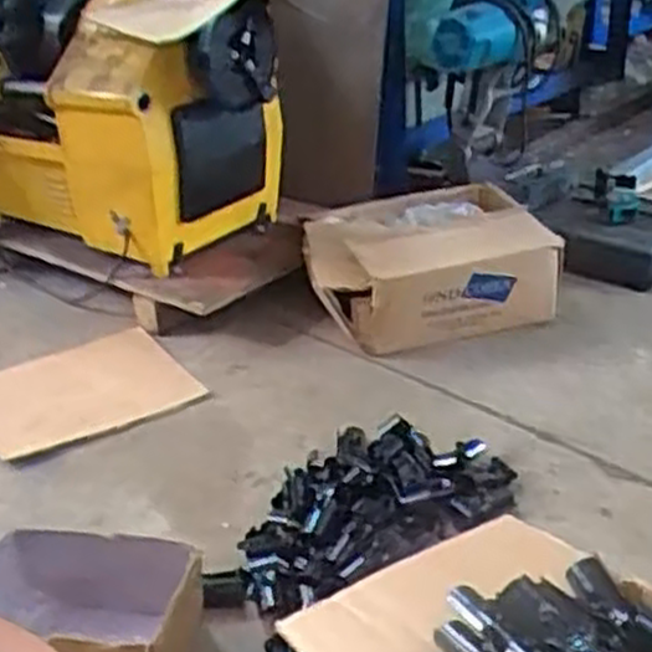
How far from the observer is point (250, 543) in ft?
3.65

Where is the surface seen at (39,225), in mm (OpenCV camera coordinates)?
(-522, -183, 1815)

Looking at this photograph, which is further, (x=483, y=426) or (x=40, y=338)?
(x=40, y=338)

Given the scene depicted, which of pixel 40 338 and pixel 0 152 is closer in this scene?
pixel 40 338

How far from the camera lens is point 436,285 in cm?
148.2

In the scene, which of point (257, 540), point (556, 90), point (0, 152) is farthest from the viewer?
point (556, 90)

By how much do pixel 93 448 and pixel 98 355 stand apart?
0.812 ft

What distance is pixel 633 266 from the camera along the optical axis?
1.75 m

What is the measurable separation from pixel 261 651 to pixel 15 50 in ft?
3.82

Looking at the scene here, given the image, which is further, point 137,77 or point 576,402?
point 137,77

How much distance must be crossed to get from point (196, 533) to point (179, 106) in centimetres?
75.2

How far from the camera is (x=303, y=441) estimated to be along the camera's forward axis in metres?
1.29

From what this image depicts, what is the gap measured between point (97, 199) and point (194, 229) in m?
0.17

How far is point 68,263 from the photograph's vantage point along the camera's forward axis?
1.77 m

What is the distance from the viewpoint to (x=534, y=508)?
117.3 cm

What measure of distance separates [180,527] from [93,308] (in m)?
0.67

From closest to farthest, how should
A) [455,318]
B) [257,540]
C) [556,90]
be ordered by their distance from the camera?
[257,540] < [455,318] < [556,90]

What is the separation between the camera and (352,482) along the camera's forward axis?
1.15m

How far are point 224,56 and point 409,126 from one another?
2.303 ft

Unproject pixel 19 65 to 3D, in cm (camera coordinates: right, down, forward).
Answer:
(-51.5, -43.8, 168.3)

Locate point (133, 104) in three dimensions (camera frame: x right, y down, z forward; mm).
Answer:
(-294, -337, 1527)

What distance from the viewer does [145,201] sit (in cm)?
158.1

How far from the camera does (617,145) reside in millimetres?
2498
